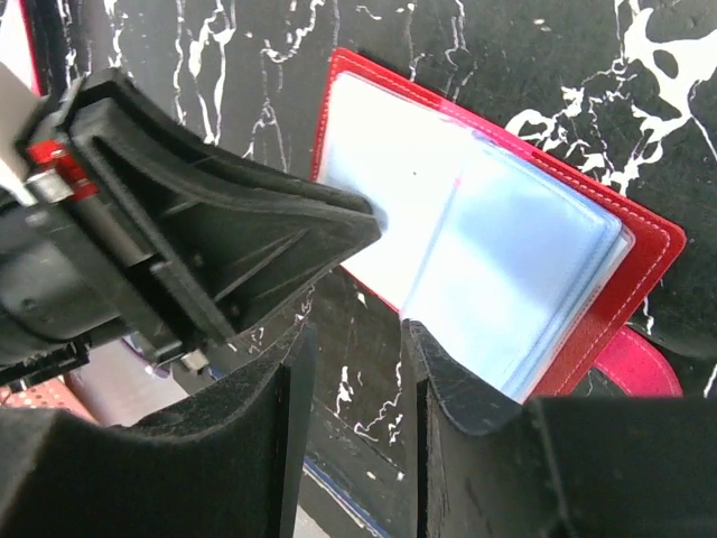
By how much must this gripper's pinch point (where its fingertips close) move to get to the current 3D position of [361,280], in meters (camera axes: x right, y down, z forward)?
(0.002, -0.013, 0.094)

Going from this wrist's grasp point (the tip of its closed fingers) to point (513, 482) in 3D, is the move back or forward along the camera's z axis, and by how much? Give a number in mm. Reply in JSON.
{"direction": "back", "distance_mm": 105}

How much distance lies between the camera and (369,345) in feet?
0.890

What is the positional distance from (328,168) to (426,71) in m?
0.063

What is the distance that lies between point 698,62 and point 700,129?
0.019 m

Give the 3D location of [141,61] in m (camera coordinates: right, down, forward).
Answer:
(-0.150, -0.144, 0.343)

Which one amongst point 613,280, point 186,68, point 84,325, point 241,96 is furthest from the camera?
point 186,68

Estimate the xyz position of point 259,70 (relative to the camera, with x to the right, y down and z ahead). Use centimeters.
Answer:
(-5.3, -10.6, 26.3)

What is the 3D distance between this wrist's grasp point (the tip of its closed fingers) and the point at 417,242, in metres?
0.075

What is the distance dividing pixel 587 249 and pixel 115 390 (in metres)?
0.656

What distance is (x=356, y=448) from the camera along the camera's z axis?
314 millimetres

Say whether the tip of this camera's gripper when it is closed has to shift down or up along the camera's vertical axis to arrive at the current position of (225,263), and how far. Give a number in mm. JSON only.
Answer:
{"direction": "up", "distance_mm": 21}

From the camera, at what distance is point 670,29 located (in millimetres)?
136

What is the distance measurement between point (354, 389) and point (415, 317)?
87 mm

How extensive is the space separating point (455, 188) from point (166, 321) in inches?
4.76

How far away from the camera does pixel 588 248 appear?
6.25 inches

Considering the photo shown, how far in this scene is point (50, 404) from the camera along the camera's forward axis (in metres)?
0.766

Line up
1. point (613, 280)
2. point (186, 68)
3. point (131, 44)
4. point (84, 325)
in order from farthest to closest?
point (131, 44), point (186, 68), point (84, 325), point (613, 280)

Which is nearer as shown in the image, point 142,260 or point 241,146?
point 142,260

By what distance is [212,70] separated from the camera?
0.291 m

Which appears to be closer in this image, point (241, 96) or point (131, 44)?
point (241, 96)

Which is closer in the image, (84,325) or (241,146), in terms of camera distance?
(84,325)

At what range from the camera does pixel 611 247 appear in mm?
156

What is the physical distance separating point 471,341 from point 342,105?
11.6cm

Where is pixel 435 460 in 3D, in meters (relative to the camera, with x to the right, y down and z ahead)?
(0.012, 0.030, 0.075)

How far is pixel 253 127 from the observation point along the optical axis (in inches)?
11.05

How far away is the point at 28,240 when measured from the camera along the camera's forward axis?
0.167 meters
